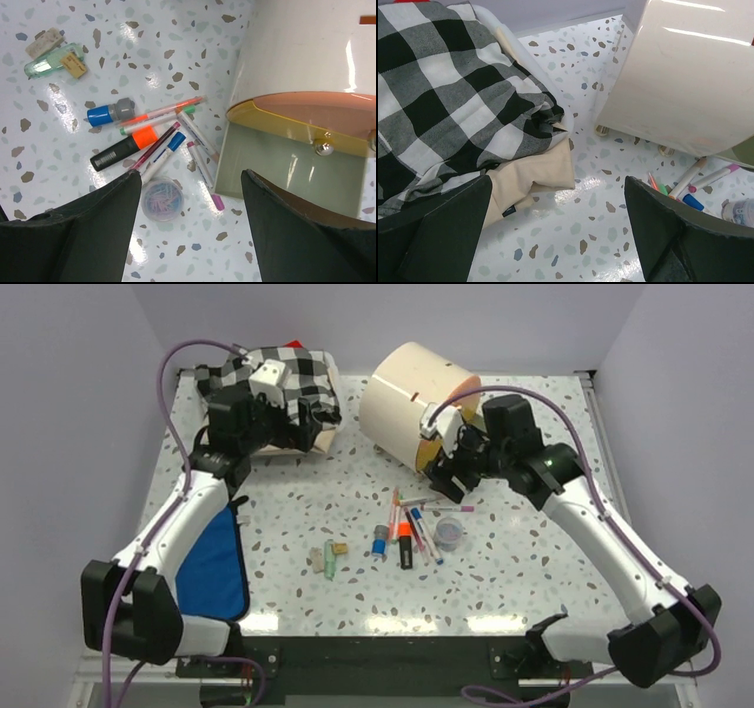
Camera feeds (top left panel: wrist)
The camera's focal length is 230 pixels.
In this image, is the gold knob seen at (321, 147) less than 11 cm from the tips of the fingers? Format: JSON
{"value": false}

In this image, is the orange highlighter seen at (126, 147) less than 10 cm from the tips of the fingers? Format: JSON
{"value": false}

